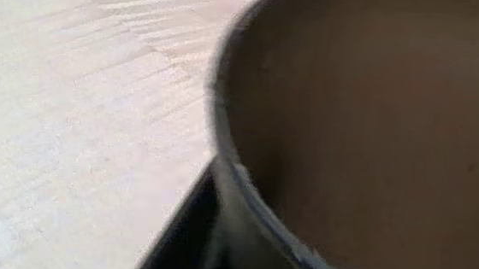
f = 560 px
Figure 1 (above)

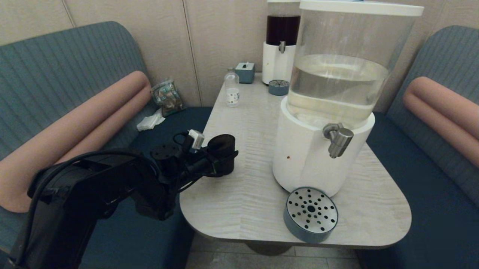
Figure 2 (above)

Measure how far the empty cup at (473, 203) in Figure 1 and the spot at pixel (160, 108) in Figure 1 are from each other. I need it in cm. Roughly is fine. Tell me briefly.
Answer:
Around 22 cm.
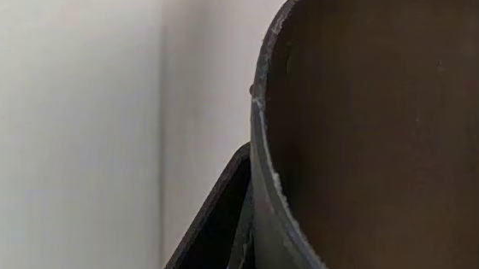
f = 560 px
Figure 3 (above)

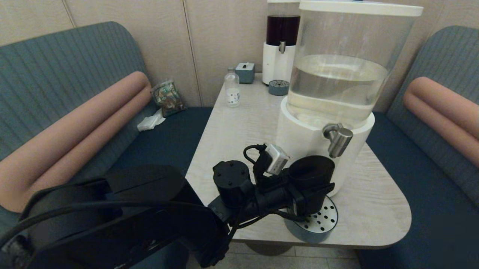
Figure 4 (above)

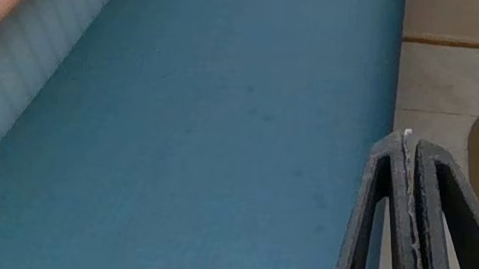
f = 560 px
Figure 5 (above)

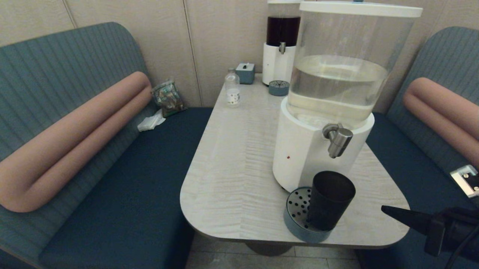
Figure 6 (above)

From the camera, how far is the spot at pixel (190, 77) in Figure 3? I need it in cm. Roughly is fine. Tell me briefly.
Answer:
Around 15 cm.
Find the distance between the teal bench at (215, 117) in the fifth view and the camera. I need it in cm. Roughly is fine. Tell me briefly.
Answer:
Close to 83 cm.
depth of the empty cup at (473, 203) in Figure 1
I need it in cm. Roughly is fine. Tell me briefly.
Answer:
Approximately 12 cm.
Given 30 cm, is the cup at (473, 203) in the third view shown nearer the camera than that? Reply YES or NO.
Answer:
YES
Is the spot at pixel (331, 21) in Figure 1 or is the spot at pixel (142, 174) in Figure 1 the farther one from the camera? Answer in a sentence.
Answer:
The farther one is the spot at pixel (142, 174) in Figure 1.
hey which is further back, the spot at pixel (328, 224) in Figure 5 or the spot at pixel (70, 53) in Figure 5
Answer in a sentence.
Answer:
The spot at pixel (70, 53) in Figure 5 is more distant.
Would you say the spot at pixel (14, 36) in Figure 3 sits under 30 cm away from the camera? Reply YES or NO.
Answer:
YES
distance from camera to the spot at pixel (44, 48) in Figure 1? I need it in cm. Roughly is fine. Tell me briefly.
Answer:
Looks like 39 cm.
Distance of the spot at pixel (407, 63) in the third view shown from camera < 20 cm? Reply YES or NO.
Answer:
YES
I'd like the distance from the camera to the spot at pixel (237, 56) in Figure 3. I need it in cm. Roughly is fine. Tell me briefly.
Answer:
Looks like 16 cm.
